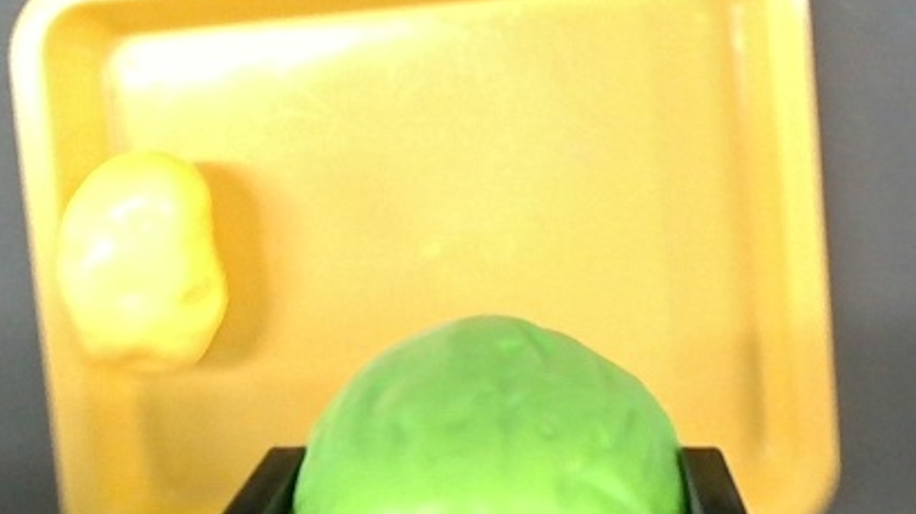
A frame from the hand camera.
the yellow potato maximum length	8.9 centimeters
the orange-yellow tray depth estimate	37.9 centimeters
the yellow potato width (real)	6.1 centimeters
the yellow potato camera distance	34.2 centimeters
